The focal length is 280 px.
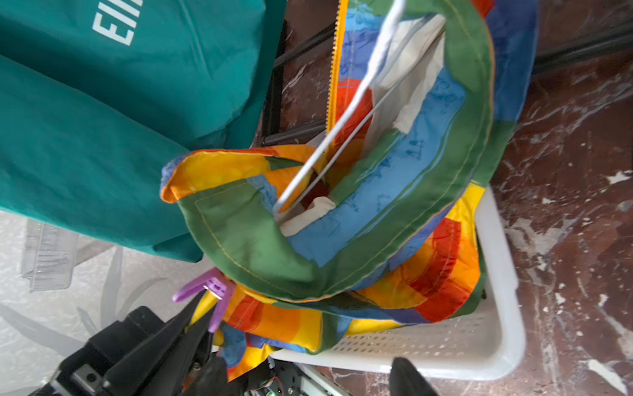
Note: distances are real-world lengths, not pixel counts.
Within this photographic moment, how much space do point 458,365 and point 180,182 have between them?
25.0cm

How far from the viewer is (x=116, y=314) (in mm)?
647

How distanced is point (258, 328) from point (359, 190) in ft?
0.439

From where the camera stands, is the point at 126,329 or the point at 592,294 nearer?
the point at 126,329

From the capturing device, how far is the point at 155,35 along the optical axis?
0.737ft

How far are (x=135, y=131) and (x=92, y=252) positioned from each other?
54.5 centimetres

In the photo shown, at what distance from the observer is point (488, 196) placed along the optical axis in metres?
0.229

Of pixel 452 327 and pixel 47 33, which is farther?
pixel 452 327

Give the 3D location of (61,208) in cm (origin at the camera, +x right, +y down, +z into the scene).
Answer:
(-19.2, 0.8, 20.2)

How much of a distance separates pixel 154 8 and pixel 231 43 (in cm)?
6.3

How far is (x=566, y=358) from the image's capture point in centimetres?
26.2

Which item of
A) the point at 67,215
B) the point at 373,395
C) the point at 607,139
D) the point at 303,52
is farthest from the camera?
the point at 303,52

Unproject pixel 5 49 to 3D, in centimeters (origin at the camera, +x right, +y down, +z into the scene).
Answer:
(-22.4, -10.0, 19.5)

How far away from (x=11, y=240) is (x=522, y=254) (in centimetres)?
84.7

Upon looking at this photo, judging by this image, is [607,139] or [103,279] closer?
[607,139]

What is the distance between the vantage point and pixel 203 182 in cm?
16.8

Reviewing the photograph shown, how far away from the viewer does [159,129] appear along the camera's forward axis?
27.4 centimetres

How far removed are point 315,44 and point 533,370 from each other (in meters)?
0.542

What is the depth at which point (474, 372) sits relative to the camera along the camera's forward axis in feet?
0.727

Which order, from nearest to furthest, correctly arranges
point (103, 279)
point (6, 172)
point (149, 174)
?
1. point (6, 172)
2. point (149, 174)
3. point (103, 279)

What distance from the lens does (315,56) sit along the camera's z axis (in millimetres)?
564

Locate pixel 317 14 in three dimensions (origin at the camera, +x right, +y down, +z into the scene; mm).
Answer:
(0, -344, 576)

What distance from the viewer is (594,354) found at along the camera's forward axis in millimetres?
250
